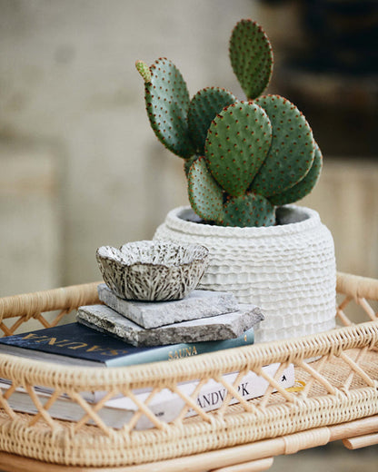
Input: Tell me how far into the scene the stone coaster at x=173, y=330 sits, measured from the camera.
Output: Roughly 38 inches.
Input: How far back from the lens is the textured ceramic planter at x=269, y=267?
Output: Maybe 42 inches.
Input: how much behind the small stone bowl at x=153, y=269 is the potted cactus plant at x=248, y=189
Output: It's 8 inches deeper.
Input: I need to know which is nearer the camera, the book spine at x=205, y=396 or the spot at x=254, y=205.
Output: The book spine at x=205, y=396 sits closer.
Input: How far does the camera sit from the spot at x=62, y=336?
Output: The camera is 39 inches from the spot at x=62, y=336.
Input: Estimate depth: the spot at x=130, y=255.
Output: 41 inches or so.
